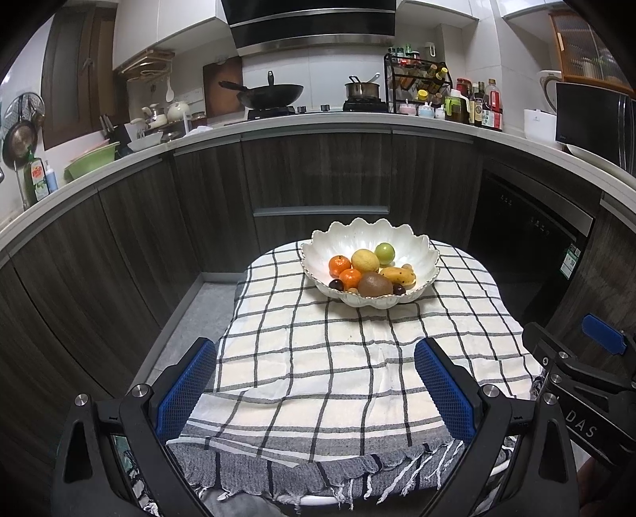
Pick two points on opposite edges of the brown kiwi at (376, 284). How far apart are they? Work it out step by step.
Actual size ≈ 6.2 cm
Edge pixels: (358, 284), (392, 284)
Size in pixels = 392 − 358 = 34 px
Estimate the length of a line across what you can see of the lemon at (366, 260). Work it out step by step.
Actual size ≈ 5.6 cm
Edge pixels: (351, 262), (378, 259)
Size in pixels = √((378 − 351)² + (262 − 259)²) = 27 px
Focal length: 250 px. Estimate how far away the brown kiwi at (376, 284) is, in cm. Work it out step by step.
Depth = focal length × actual size ÷ size in pixels = 250 × 6.2 ÷ 34 = 45.6 cm
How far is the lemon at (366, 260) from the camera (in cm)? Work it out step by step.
Depth = focal length × actual size ÷ size in pixels = 250 × 5.6 ÷ 27 = 51.9 cm
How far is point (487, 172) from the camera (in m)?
0.74
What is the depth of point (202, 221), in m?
1.11
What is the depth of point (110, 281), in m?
0.65
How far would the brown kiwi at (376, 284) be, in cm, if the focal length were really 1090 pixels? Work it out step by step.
Depth = focal length × actual size ÷ size in pixels = 1090 × 6.2 ÷ 34 = 198.8 cm
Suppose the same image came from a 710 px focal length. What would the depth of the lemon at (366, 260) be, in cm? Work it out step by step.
Depth = focal length × actual size ÷ size in pixels = 710 × 5.6 ÷ 27 = 147.3 cm
